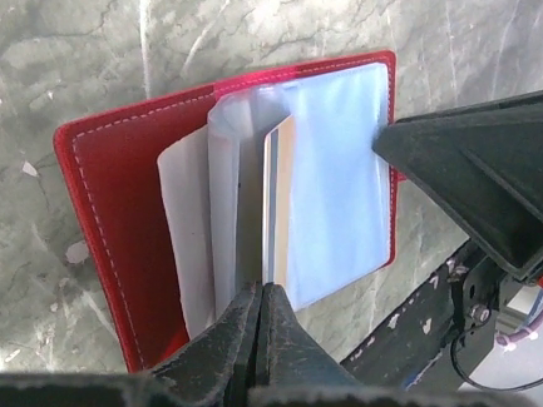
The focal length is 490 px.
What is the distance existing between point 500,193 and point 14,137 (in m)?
0.164

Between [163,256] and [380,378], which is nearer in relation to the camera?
[163,256]

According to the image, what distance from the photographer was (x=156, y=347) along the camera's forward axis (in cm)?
17.1

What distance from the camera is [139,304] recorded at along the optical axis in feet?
0.535

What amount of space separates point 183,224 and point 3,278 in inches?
2.13

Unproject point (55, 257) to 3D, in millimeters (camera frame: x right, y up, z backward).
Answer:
(-64, -16, -146)

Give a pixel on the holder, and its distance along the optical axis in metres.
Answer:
(104, 221), 0.149 metres

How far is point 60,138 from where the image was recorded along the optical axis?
0.450 feet

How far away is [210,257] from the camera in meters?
0.138

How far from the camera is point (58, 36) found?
5.25 inches

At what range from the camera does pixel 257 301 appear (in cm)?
12.4

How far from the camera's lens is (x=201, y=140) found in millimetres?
137

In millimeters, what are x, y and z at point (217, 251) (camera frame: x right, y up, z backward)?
(-15, -13, -137)

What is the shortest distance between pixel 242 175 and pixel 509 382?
431 mm

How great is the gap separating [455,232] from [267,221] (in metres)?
0.198

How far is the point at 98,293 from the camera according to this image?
15.7 centimetres

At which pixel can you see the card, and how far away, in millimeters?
[276, 200], 143 millimeters

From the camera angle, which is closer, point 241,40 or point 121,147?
point 121,147
